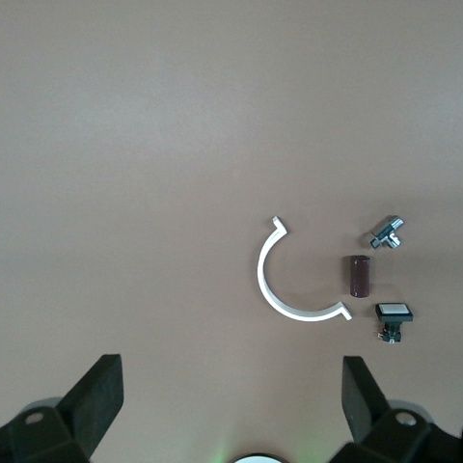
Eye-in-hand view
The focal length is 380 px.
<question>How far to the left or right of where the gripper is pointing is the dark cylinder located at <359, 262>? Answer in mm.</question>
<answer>right: 167</answer>
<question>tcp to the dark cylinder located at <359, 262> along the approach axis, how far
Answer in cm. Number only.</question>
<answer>40.4</answer>
